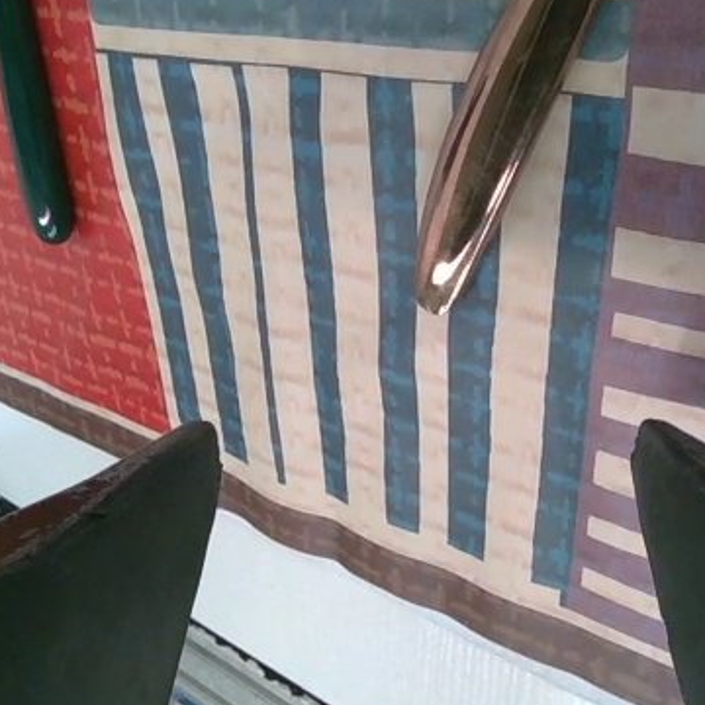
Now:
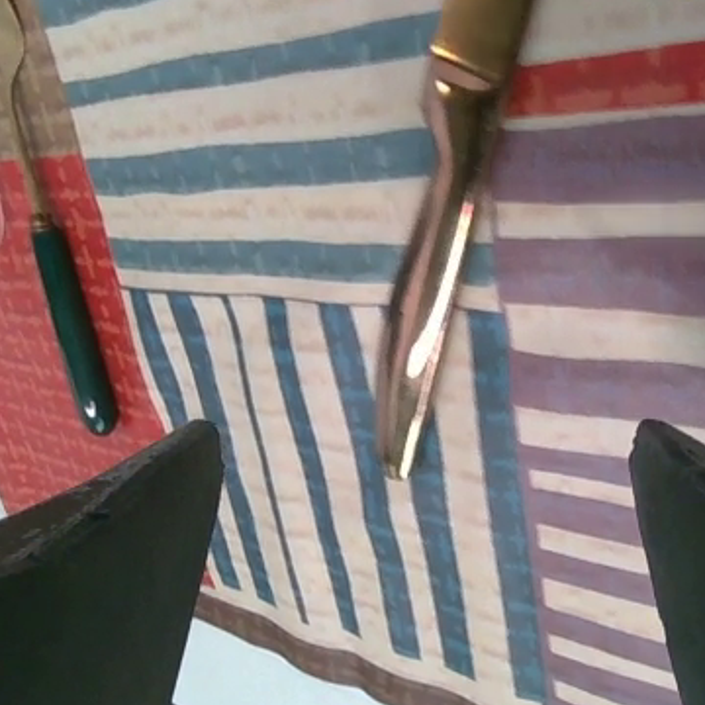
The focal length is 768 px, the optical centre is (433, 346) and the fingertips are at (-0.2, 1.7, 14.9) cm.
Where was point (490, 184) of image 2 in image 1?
out of view
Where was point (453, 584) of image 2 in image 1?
[479, 448]
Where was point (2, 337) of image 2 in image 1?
out of view
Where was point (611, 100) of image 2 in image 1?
out of view
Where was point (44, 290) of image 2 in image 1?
out of view
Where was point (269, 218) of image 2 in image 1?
out of view
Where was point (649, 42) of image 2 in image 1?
out of view
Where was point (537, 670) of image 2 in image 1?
[564, 554]
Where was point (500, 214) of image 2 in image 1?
out of view
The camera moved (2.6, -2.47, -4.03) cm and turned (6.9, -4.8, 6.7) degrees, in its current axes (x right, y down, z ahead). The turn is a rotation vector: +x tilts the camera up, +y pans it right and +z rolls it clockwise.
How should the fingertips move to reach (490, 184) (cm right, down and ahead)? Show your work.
Match in image 1: out of view, so can't triangulate
Estimated depth ≈ 16.9 cm
Right of the camera = (x − centre x) × depth / focal length = (490 − 433) × 16.9 / 768 = 1.3 cm
Down from the camera = (y − centre y) × depth / focal length = (184 − 346) × 16.9 / 768 = -3.6 cm
From the fingertips = (right, down, depth) − fingertips = (1.3, -3.6, 16.9) − (-0.2, 1.7, 14.9) = (1.5, -5.3, 2.0) cm
Would closing now pinch that exact spot? no
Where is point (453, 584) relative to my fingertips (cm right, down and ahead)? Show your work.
Match in image 1: (479, 448)
Lens distortion: small
Without the rotation = (479, 448) rotated by (-6.9, 4.8, -6.7) degrees = (563, 535)
Parallax in x = 563 − 453 = 110 px
Pixels from centre = 563 − 433 = 130 px
Depth = (focal length × move right − pixels from centre × move ahead) / parallax = (768 × 2.6 − 130 × (-4.03)) / 110 = (1996.8 − (-523.9)) / 110 = 2520.7 / 110 = 22.9 cm
Right of the camera = (x − centre x) × depth / focal length = (453 − 433) × 22.9 / 768 = 0.6 cm
Down from the camera = (y − centre y) × depth / focal length = (584 − 346) × 22.9 / 768 = 7.1 cm
From the fingertips = (right, down, depth) − fingertips = (0.6, 7.1, 22.9) − (-0.2, 1.7, 14.9) = (0.8, 5.4, 8.0) cm
Would closing now pinch that exact spot? no
